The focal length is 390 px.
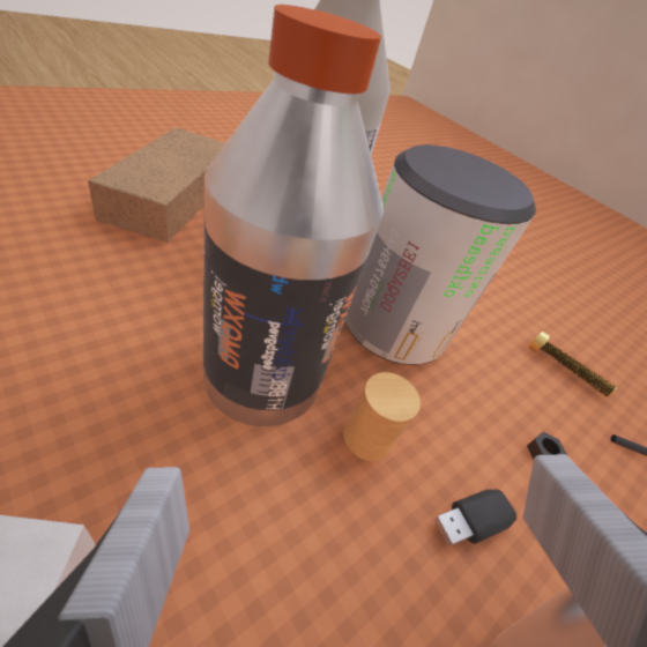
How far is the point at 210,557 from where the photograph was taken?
15.2 cm

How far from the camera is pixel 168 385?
200 millimetres

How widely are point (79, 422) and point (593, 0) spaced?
0.710 m

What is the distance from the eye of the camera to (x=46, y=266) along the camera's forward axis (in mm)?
238

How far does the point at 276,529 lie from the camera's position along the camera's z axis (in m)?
0.164

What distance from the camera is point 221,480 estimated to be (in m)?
0.173

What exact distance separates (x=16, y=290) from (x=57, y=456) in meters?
0.111

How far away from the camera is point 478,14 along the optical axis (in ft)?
1.963

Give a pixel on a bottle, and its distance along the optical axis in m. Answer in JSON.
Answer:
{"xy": [289, 221], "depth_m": 0.117}

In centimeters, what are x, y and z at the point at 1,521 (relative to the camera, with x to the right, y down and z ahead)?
(-9.7, 6.0, 11.8)

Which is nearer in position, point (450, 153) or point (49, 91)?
point (450, 153)

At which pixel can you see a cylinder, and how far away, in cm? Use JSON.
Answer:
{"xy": [380, 416], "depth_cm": 17.0}

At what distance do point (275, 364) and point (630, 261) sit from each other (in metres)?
0.457

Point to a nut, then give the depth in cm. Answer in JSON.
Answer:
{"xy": [548, 444], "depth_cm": 22.2}

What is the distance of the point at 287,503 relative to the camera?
0.565ft

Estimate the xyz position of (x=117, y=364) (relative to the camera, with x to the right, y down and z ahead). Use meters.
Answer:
(-0.106, 0.021, 0.202)

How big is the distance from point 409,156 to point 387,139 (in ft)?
1.277

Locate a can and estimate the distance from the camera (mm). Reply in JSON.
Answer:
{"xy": [434, 250], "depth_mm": 185}

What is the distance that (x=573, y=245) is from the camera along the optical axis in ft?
1.407

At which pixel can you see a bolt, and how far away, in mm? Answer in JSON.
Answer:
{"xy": [572, 364], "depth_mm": 268}

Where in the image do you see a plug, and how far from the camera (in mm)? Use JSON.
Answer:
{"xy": [476, 518], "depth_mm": 176}

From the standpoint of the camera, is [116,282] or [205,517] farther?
[116,282]

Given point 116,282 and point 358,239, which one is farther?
point 116,282
